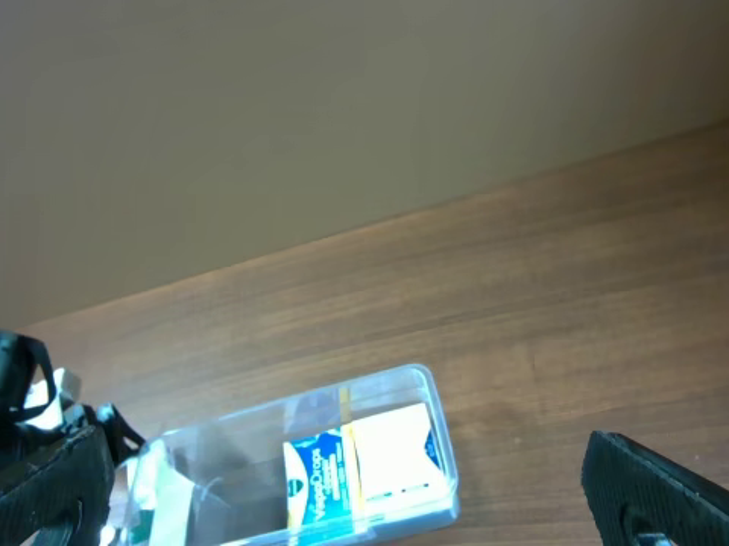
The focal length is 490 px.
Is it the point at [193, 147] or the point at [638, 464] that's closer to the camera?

The point at [638, 464].

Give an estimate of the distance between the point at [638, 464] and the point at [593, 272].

57.9 cm.

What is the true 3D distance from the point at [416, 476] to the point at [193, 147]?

51.6 cm.

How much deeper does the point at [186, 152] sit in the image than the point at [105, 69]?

9.0 cm.

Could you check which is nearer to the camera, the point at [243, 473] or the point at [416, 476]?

The point at [416, 476].

